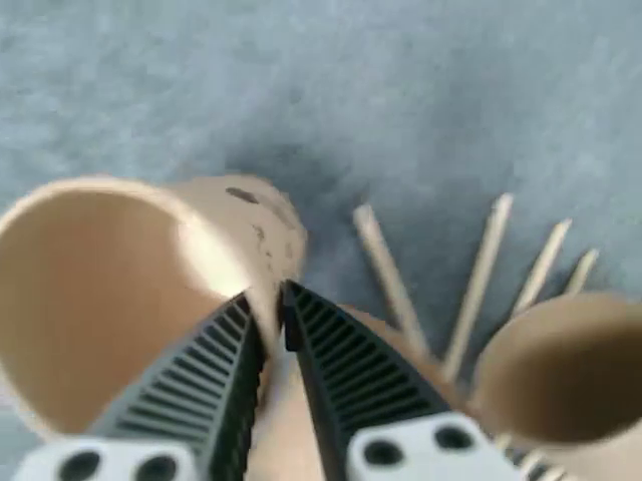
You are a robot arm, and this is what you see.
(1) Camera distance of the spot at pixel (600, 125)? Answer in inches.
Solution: 8.5 inches
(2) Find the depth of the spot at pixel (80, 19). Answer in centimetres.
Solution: 17.8 centimetres
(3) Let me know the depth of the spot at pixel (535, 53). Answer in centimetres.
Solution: 20.9 centimetres
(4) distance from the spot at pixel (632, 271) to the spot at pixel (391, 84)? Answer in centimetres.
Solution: 15.1 centimetres
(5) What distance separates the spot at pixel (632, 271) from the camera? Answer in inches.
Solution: 8.8 inches
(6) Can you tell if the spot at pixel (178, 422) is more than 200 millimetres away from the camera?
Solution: no
